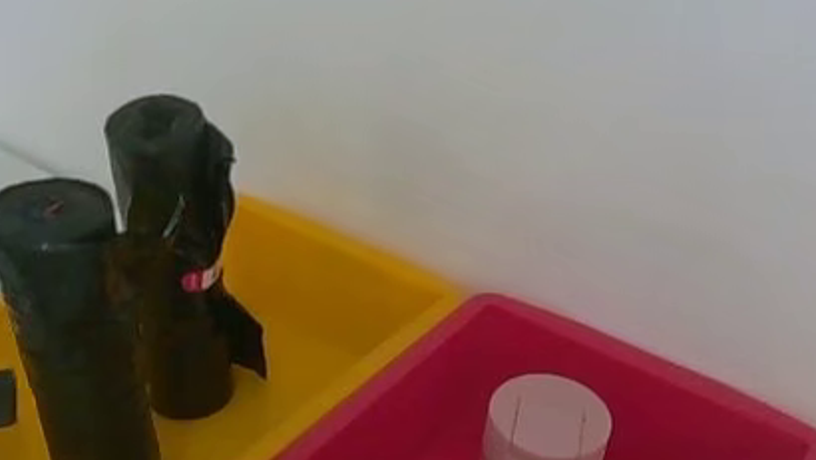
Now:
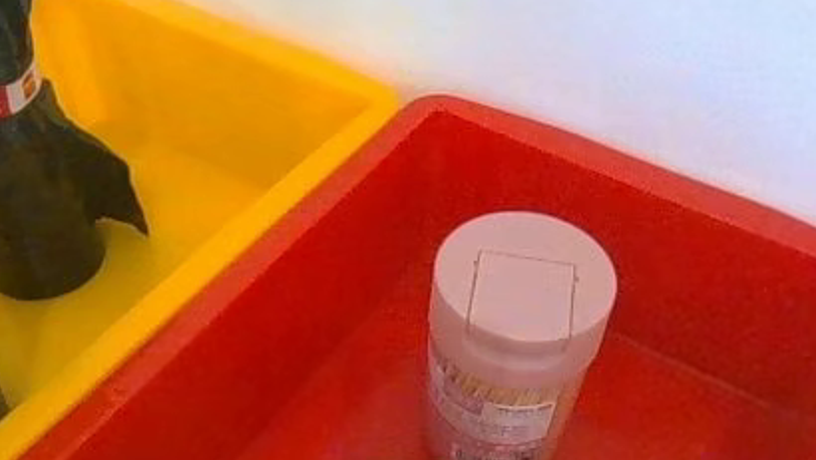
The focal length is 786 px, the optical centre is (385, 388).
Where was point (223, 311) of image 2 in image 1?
[343, 428]
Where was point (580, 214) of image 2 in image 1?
[588, 378]
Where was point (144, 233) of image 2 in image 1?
[262, 378]
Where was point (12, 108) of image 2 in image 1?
[203, 286]
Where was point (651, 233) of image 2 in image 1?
[639, 397]
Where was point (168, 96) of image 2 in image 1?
[287, 281]
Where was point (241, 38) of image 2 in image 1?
[349, 246]
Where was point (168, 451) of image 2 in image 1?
out of view
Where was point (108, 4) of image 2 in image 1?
[253, 217]
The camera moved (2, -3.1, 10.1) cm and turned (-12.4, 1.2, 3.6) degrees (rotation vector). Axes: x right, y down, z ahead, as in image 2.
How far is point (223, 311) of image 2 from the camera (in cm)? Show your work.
Same point in image 1: (343, 428)
Lens distortion: small
With the camera's turn undone = (343, 428) rotated by (12.4, -1.2, -3.6) degrees = (323, 260)
Parallax in x = 323 - 223 = 100 px
Pixels from centre = 323 - 385 = -62 px
Depth = (focal length * move right - pixels from centre * move ahead) / parallax = (786 * 2 - (-62) * 10.1) / 100 = (1572 - (-626.2)) / 100 = 2198.2 / 100 = 22.0 cm
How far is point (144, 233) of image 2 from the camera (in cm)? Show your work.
Same point in image 1: (262, 378)
Lens distortion: small
With the camera's turn undone = (262, 378) rotated by (12.4, -1.2, -3.6) degrees = (236, 213)
Parallax in x = 236 - 144 = 92 px
Pixels from centre = 236 - 385 = -149 px
Depth = (focal length * move right - pixels from centre * move ahead) / parallax = (786 * 2 - (-149) * 10.1) / 92 = (1572 - (-1504.9)) / 92 = 3076.9 / 92 = 33.4 cm
